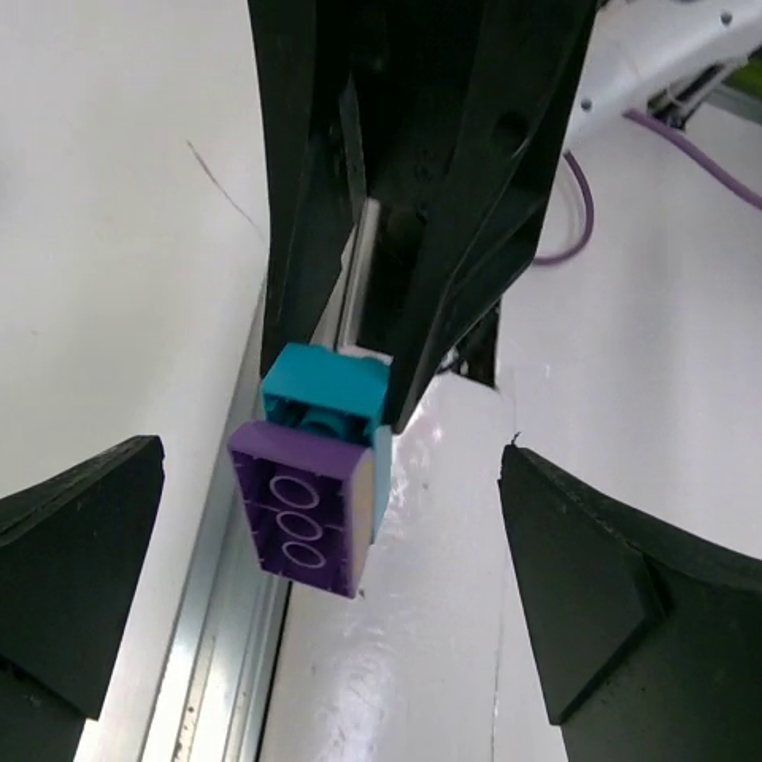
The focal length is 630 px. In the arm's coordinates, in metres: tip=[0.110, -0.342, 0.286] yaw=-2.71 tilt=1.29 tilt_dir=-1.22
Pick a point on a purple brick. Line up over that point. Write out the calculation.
Purple brick: at (302, 508)
Where the gripper would land: (327, 456)
Error right in the picture: about -0.002 m
Error up in the picture: about -0.009 m
Picture right, in the arm's axes = (cos(yaw), sin(yaw)) = (cos(-2.71), sin(-2.71)) = (-0.908, -0.418)
Picture up, in the arm's axes = (-sin(yaw), cos(yaw)) = (0.418, -0.908)
Move = error right * picture right + error up * picture up = -0.002 * (-0.908, -0.418) + (-0.009) * (0.418, -0.908) = (-0.002, 0.009) m
Target = tip + move = (0.110, -0.342) + (-0.002, 0.009) = (0.108, -0.333) m
Length of the move = sqrt((-0.002)^2 + 0.009^2) = 0.009 m
Lined up already (within 0.02 m)? 0.009 < 0.02, so yes
